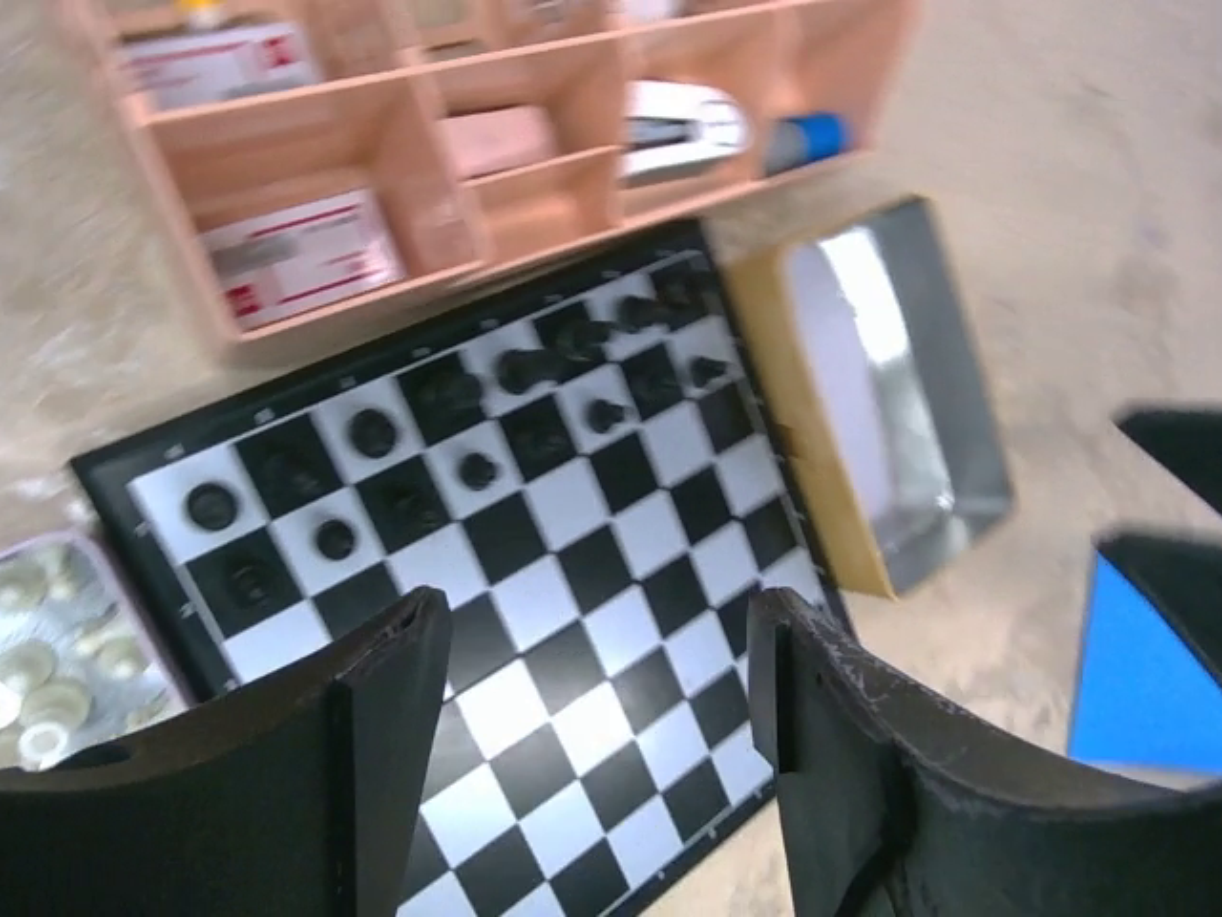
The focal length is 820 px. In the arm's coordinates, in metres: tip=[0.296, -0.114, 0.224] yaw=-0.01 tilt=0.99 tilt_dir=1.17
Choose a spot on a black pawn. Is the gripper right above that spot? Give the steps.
Black pawn: at (333, 535)
Spot straight below the gripper: (374, 553)
Gap right in the image ≈ -0.016 m
Gap up in the image ≈ 0.007 m
Image right, in the arm's axes = (cos(yaw), sin(yaw)) = (cos(-0.01), sin(-0.01)) = (1.000, -0.010)
Image up, in the arm's axes = (-sin(yaw), cos(yaw)) = (0.010, 1.000)
Move = gap right × image right + gap up × image up = -0.016 × (1.000, -0.010) + 0.007 × (0.010, 1.000) = (-0.016, 0.007) m
Target = tip + move = (0.296, -0.114) + (-0.016, 0.007) = (0.280, -0.107) m
Length of the move = √((-0.016)² + 0.007²) = 0.017 m
Lined up (within 0.02 m)? 0.017 < 0.02, so yes
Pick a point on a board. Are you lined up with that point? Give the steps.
Board: at (524, 459)
Spot straight below the gripper: (374, 553)
Gap right in the image ≈ 0.061 m
Gap up in the image ≈ 0.038 m
Image right, in the arm's axes = (cos(yaw), sin(yaw)) = (cos(-0.01), sin(-0.01)) = (1.000, -0.010)
Image up, in the arm's axes = (-sin(yaw), cos(yaw)) = (0.010, 1.000)
Move = gap right × image right + gap up × image up = 0.061 × (1.000, -0.010) + 0.038 × (0.010, 1.000) = (0.061, 0.037) m
Target = tip + move = (0.296, -0.114) + (0.061, 0.037) = (0.357, -0.077) m
Length of the move = √(0.061² + 0.037²) = 0.071 m
Lined up (within 0.02 m)? 0.071 ≥ 0.02, so no
